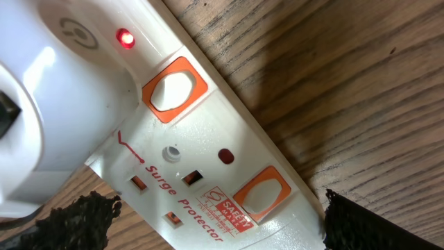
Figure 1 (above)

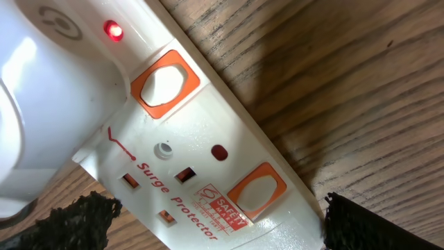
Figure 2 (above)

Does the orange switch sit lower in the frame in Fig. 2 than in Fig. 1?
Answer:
No
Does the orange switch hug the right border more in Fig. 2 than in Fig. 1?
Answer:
No
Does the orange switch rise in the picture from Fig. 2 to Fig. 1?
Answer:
No
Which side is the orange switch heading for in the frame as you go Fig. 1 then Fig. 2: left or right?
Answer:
Left
